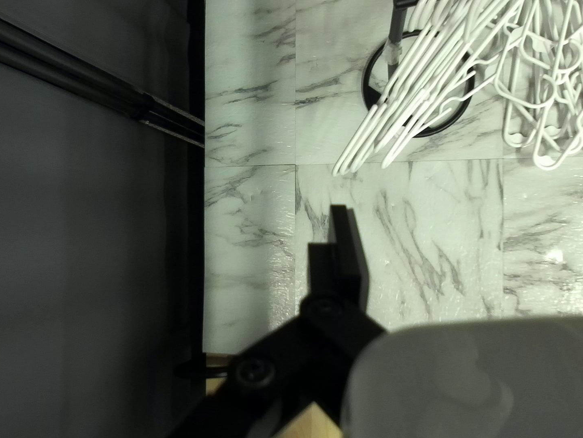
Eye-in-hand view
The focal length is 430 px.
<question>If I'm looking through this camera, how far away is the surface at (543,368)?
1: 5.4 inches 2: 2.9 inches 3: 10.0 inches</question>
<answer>2: 2.9 inches</answer>
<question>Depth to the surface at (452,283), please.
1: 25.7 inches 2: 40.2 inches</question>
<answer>1: 25.7 inches</answer>
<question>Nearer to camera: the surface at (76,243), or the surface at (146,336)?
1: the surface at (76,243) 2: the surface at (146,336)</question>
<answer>1: the surface at (76,243)</answer>
